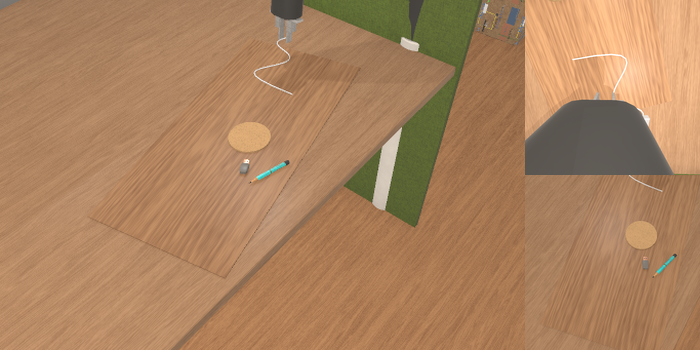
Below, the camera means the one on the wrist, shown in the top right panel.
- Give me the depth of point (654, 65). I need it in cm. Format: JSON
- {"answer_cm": 19.8}
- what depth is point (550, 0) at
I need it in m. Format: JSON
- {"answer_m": 0.186}
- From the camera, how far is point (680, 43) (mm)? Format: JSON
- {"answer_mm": 189}
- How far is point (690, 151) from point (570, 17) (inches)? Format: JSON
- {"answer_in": 18.0}
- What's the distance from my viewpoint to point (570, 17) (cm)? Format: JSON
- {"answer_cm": 19.1}
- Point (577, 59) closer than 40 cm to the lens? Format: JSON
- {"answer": true}
